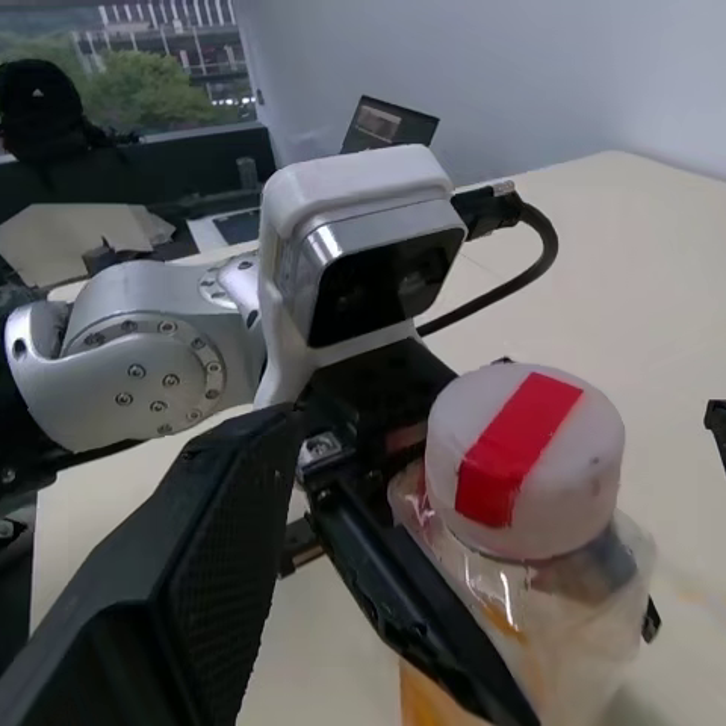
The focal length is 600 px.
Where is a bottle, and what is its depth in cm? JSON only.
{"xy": [507, 502], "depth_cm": 11.3}
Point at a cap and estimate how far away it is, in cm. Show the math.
Pixel: (524, 449)
Opposite edges: (426, 451), (619, 472)
Size in pixels = √((619 − 426)² + (472 − 451)²) = 194 px
Actual size ≈ 3.9 cm
Depth = focal length × actual size ÷ size in pixels = 600 × 3.9 ÷ 194 = 12.1 cm
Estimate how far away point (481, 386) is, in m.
0.131
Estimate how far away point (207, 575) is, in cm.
6.5
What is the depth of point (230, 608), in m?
0.070
